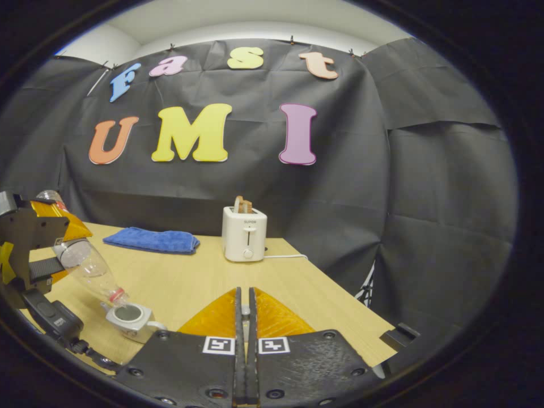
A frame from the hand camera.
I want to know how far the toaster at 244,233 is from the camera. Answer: Approximately 57.3 cm
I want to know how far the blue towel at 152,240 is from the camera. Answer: Approximately 59.3 cm
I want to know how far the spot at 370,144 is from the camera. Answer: Approximately 72.9 cm
